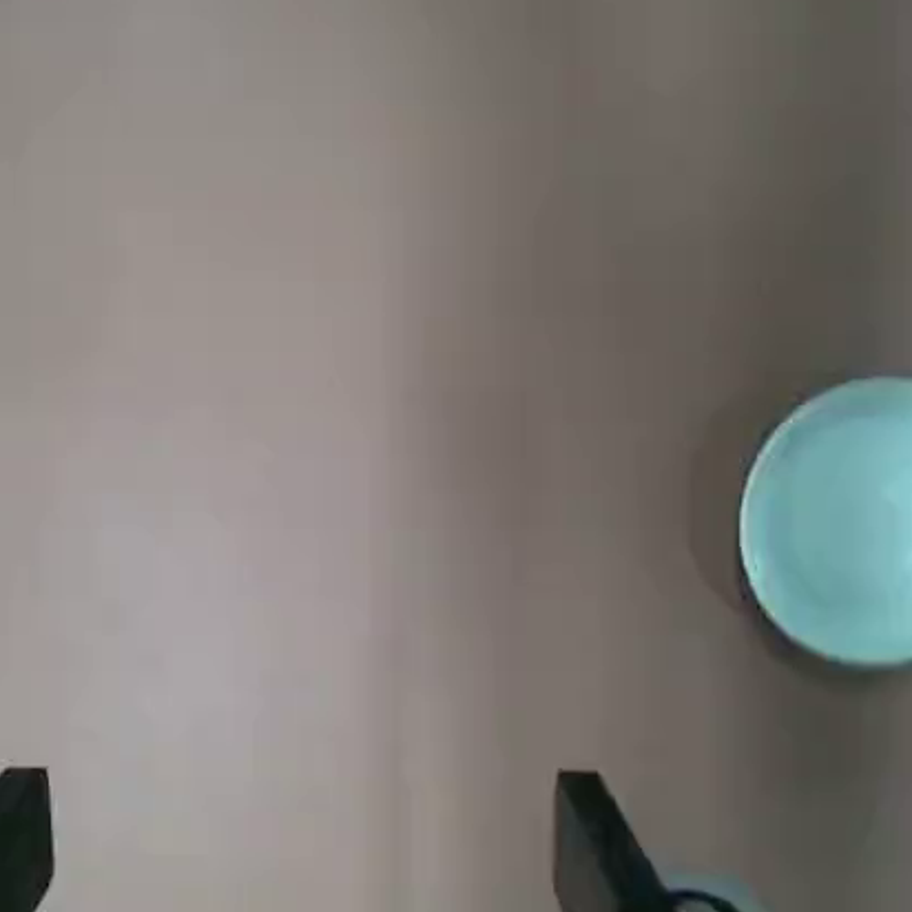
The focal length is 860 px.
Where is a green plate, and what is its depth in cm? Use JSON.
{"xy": [882, 523], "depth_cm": 56.6}
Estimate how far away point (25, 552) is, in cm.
61.7
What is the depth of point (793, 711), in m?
0.624
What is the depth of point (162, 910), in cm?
64.5
